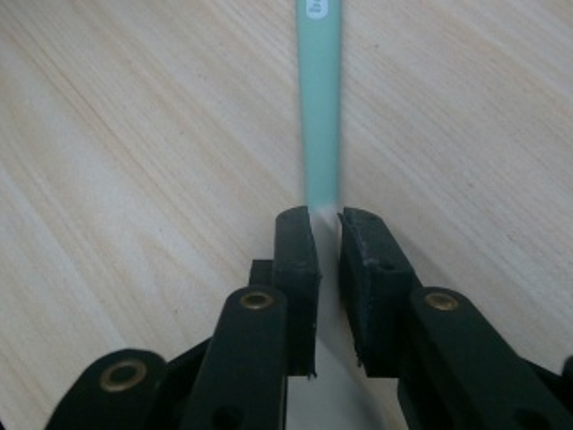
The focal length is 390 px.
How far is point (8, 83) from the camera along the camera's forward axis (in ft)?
0.46

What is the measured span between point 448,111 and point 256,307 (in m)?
0.09

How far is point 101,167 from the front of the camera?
129 millimetres

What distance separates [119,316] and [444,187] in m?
0.10

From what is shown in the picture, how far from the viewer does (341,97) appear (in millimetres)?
122

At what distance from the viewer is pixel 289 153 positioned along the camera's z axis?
12.3 centimetres

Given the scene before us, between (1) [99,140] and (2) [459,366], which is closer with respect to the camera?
(2) [459,366]

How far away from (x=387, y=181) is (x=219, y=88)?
2.51 inches

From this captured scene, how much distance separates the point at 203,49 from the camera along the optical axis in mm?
135

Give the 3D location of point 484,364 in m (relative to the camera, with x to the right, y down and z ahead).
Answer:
(0.028, 0.021, 0.054)

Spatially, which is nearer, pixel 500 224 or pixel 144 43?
pixel 500 224

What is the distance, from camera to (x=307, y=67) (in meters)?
0.12

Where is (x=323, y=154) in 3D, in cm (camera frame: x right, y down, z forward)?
(1.0, -1.7, 10.9)

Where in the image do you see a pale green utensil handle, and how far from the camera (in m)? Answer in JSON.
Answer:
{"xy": [319, 108], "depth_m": 0.114}

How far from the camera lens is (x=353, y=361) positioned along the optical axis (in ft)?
0.31

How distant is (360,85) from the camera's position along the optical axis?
0.12 meters

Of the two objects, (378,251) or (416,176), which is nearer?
(378,251)

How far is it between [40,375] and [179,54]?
111 mm
